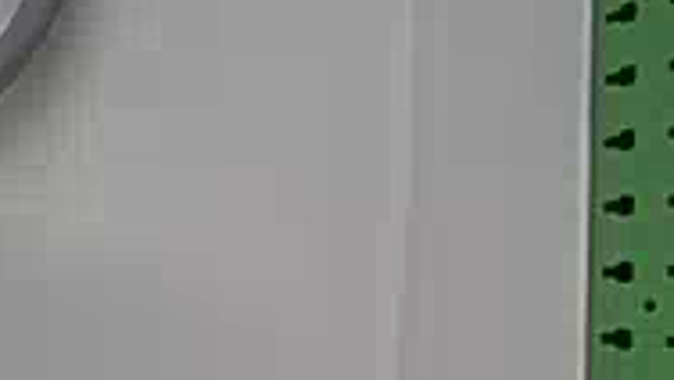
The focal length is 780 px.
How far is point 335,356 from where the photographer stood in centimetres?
45.5

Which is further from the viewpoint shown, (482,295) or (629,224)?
(629,224)

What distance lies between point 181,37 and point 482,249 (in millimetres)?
256

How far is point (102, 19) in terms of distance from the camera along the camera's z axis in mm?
384

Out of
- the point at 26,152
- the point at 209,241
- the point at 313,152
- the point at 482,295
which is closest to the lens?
the point at 26,152

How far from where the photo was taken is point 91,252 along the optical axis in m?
0.366

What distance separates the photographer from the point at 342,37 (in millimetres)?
485

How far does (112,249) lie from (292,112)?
13.8cm

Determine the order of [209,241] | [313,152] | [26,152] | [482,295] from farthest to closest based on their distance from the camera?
[482,295] > [313,152] > [209,241] > [26,152]

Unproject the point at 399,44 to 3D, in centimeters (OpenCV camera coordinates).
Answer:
(3.8, -9.2, 51.5)

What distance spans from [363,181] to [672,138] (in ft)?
0.813

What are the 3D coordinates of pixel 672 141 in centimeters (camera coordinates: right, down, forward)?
(23.5, -3.3, 58.9)

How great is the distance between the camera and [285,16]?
0.458 meters

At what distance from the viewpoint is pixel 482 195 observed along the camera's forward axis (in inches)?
21.72

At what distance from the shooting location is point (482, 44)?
567 mm

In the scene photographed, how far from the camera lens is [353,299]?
46.9 centimetres

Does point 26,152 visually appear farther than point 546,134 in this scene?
No

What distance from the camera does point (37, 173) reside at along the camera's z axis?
0.353 m

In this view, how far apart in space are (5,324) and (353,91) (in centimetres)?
25.1

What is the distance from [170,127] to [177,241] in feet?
0.197

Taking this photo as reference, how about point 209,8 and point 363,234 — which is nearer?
point 209,8

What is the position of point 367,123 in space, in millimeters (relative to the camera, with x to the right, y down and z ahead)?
(17, -40, 490)

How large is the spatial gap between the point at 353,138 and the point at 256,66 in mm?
78
